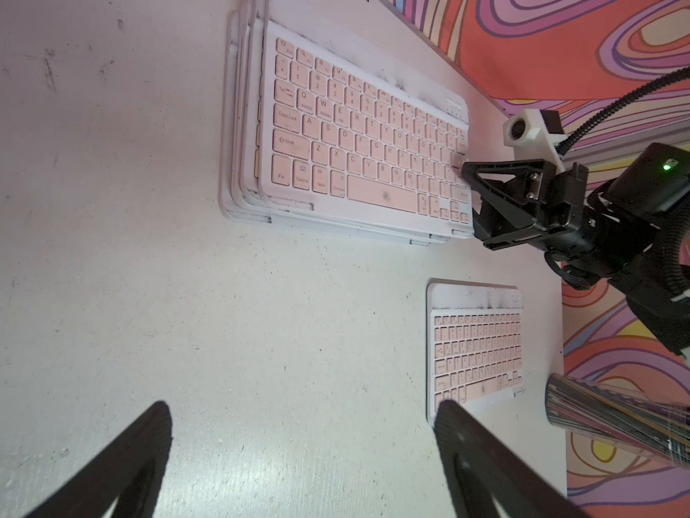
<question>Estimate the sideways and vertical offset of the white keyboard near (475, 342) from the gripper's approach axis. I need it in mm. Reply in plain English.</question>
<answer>The gripper should go 230 millimetres to the right and 183 millimetres down.</answer>
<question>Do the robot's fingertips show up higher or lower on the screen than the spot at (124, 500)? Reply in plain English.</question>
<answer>The robot's fingertips are higher in the photo.</answer>
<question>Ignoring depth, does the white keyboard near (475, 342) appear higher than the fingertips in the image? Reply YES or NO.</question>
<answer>YES.</answer>
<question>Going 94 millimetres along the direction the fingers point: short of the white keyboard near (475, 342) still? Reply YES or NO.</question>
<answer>YES</answer>
